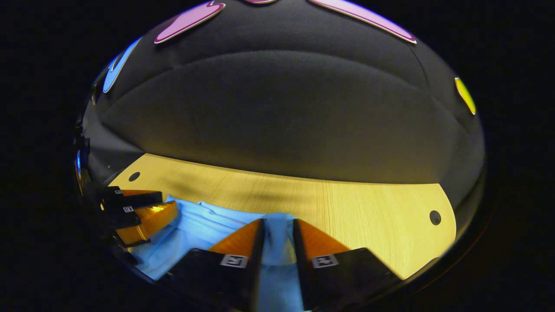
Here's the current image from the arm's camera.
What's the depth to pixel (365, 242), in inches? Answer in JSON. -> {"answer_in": 5.5}
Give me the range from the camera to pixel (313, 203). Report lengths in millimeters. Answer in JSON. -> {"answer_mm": 219}
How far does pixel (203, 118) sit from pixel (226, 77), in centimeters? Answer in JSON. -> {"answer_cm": 8.5}
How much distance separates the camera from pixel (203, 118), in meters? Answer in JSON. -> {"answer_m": 0.181}
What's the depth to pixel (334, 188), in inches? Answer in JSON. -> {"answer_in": 9.6}
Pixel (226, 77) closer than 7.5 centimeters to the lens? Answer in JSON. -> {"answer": false}
